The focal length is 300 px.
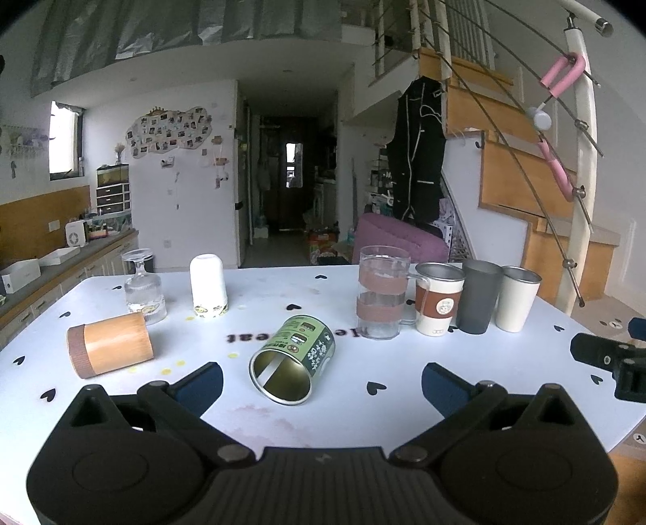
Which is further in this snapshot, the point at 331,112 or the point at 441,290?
the point at 331,112

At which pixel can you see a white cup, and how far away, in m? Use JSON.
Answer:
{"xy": [208, 289], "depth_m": 0.483}

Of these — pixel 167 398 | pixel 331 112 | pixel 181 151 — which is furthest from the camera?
pixel 331 112

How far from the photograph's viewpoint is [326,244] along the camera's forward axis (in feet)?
10.18

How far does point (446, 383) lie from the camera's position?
0.11 meters

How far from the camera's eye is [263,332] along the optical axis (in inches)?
18.16

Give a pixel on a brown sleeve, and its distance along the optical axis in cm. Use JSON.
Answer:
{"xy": [437, 299], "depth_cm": 42.3}

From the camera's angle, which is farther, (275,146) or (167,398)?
(275,146)

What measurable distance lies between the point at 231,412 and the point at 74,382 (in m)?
0.24

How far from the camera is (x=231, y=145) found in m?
2.53

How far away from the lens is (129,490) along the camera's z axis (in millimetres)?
40

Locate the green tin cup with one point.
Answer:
(293, 360)

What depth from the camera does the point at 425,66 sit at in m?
0.99

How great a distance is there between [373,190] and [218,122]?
5.365 ft

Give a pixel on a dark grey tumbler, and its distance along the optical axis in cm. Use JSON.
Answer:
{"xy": [478, 297], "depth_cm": 43.4}

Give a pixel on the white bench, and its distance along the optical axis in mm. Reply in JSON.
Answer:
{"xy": [347, 404], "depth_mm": 320}

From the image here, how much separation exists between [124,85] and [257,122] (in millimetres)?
2356

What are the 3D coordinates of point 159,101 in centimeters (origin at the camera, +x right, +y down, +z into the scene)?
(-159.8, -190.1, 219.6)

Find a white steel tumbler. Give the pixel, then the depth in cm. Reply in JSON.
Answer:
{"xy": [516, 299], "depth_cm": 43.2}

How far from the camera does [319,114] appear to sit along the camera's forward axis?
402.5 cm

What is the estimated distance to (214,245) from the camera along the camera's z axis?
2.85 metres

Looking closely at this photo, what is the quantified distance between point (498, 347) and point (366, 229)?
118.4cm

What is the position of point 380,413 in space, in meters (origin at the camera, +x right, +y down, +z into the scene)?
(0.064, 0.129, 0.306)
